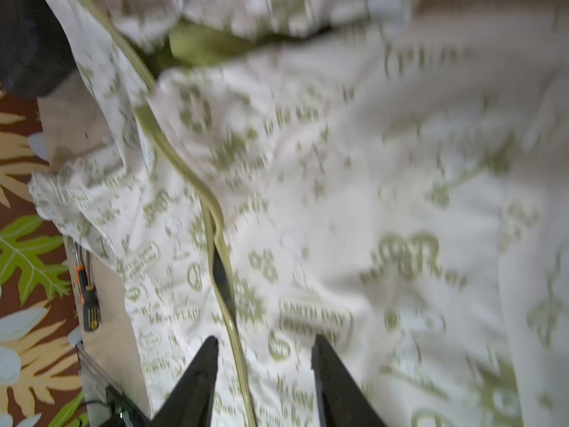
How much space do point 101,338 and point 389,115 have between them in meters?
0.694

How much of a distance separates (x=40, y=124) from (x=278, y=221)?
733 millimetres

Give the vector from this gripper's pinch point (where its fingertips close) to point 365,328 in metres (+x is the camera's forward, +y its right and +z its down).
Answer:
(0.073, 0.062, 0.022)

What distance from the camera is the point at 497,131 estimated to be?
13.0 centimetres

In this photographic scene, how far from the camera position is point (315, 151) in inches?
6.94

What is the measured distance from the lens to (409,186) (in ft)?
0.478

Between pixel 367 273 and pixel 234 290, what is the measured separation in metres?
0.142

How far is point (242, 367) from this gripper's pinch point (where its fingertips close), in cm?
18.9

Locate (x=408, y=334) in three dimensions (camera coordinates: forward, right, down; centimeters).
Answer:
(16.2, 7.8, 7.3)

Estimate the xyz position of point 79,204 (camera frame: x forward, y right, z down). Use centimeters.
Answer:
(27.9, -26.0, -1.0)

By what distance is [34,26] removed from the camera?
0.287m

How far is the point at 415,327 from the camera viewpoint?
0.529 feet

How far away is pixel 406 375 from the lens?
0.160 metres

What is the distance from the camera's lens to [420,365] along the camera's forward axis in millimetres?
159

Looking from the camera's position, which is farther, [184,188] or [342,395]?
[184,188]

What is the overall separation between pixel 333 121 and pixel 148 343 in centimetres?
40.2

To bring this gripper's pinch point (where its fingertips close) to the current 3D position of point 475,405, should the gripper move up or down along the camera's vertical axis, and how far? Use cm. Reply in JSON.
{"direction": "down", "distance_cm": 5.0}

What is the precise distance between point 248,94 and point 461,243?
6.49 inches

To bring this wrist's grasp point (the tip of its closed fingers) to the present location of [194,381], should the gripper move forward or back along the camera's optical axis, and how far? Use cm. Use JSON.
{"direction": "back", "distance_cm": 2.7}

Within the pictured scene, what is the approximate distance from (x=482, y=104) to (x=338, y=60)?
0.257ft

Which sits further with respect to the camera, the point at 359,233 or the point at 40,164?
the point at 40,164

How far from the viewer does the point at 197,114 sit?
20.1 centimetres

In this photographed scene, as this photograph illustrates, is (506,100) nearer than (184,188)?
Yes

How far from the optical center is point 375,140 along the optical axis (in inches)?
6.00

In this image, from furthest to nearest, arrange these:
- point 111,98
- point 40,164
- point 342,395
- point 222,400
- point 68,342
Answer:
1. point 68,342
2. point 40,164
3. point 222,400
4. point 111,98
5. point 342,395

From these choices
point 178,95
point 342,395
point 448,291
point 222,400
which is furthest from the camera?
point 222,400

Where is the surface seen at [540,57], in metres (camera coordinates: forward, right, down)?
(0.121, 0.116, -0.067)
